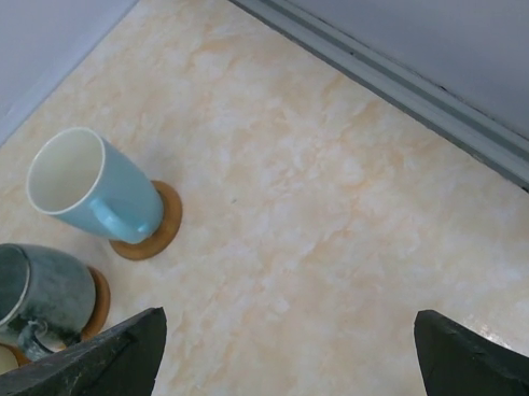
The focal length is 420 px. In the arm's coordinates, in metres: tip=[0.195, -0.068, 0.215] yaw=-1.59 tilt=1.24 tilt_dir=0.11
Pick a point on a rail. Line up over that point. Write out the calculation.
Rail: at (462, 118)
Going straight down, the gripper lands at: (380, 370)
Error right in the picture ≈ 0.088 m
Error up in the picture ≈ 0.216 m
Picture right, in the arm's axes = (cos(yaw), sin(yaw)) = (cos(-1.59), sin(-1.59)) = (-0.019, -1.000)
Picture up, in the arm's axes = (-sin(yaw), cos(yaw)) = (1.000, -0.019)
Move = error right × picture right + error up × picture up = 0.088 × (-0.019, -1.000) + 0.216 × (1.000, -0.019) = (0.214, -0.092) m
Goal = tip + move = (0.195, -0.068) + (0.214, -0.092) = (0.409, -0.160) m
Distance to move = √(0.214² + (-0.092)²) = 0.233 m
Lined up before moving (within 0.02 m)? 0.233 ≥ 0.02, so no
